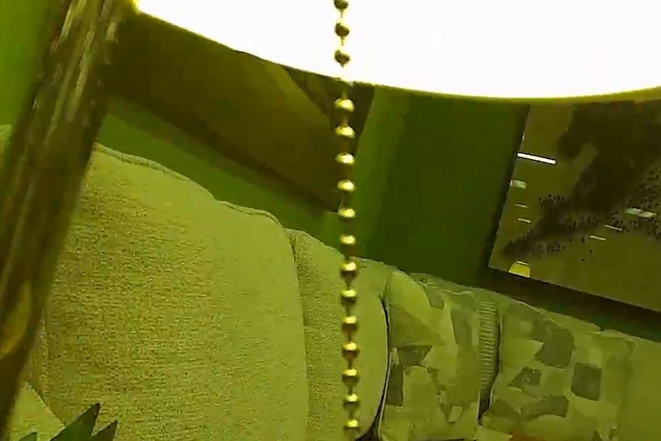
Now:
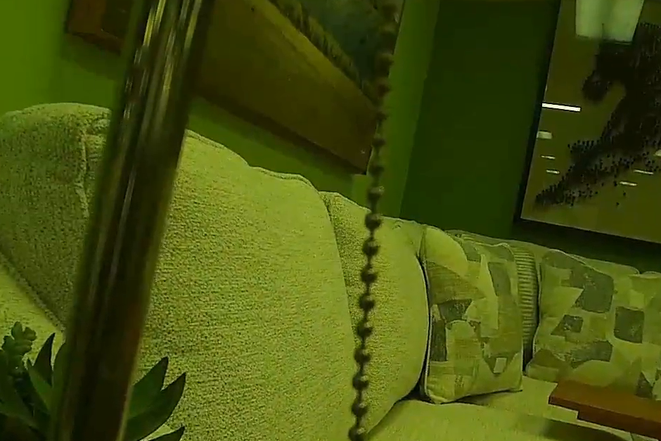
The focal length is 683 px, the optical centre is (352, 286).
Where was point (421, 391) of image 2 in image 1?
[374, 435]
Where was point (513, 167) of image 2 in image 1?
[484, 216]
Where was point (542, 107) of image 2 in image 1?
[517, 157]
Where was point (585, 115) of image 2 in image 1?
[559, 169]
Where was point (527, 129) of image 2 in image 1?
[501, 178]
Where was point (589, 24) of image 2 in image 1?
hidden
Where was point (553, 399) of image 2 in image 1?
out of view
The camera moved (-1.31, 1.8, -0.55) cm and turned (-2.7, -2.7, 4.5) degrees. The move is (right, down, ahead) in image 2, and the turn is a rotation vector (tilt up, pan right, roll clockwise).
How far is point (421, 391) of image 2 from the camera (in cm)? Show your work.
Same point in image 1: (374, 435)
Lens distortion: small
Corrected for the turn = (374, 435) rotated by (2.7, 2.7, -4.5) degrees = (416, 399)
Shift in y = 399 - 391 = 8 px, too small to triangulate
Depth ≈ 173.4 cm
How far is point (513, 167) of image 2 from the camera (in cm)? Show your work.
Same point in image 1: (484, 216)
Lens distortion: small
Corrected for the turn = (484, 216) rotated by (2.7, 2.7, -4.5) degrees = (511, 171)
Shift in y = 171 - 167 = 4 px, too small to triangulate
Depth ≈ 272.2 cm
